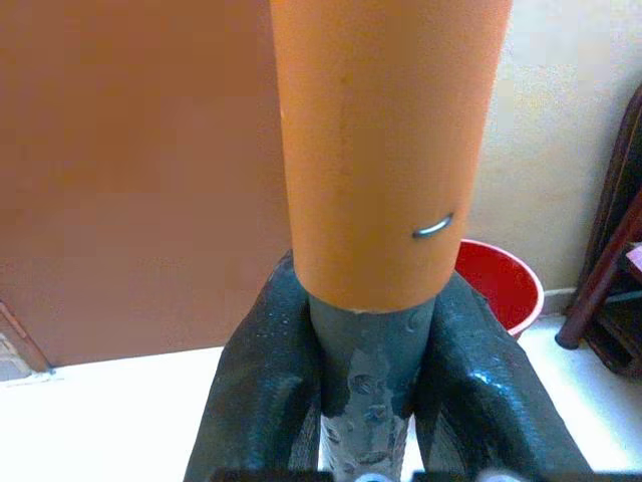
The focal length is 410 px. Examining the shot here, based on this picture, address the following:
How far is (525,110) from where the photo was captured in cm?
74.6

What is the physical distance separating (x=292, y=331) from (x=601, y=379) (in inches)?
42.98

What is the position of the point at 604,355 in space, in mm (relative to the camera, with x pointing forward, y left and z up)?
(913, -627, -259)

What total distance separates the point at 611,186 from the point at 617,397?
1.500 feet

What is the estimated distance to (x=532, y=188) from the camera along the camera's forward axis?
86.0cm

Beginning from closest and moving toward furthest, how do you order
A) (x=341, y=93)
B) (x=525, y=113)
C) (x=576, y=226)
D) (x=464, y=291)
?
1. (x=341, y=93)
2. (x=464, y=291)
3. (x=525, y=113)
4. (x=576, y=226)

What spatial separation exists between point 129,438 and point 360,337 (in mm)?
950

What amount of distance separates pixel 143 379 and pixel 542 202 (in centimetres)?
97.4

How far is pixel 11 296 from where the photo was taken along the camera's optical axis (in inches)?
31.69

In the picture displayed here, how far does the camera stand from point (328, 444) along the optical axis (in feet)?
0.273

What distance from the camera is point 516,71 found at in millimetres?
694

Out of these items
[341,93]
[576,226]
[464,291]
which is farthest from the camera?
[576,226]

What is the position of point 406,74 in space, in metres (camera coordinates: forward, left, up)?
(0.048, -0.010, 0.020)

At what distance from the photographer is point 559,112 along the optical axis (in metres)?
0.761

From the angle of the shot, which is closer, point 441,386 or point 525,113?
point 441,386

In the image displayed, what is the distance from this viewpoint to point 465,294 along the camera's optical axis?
0.070 meters

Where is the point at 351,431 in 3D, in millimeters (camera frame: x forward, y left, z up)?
(77, -5, -36)

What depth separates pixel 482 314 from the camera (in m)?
0.067

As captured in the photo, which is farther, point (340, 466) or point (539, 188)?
point (539, 188)

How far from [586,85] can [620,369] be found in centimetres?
60.5

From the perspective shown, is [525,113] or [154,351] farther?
[154,351]

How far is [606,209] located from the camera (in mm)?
814

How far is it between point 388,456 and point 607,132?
92.8 centimetres
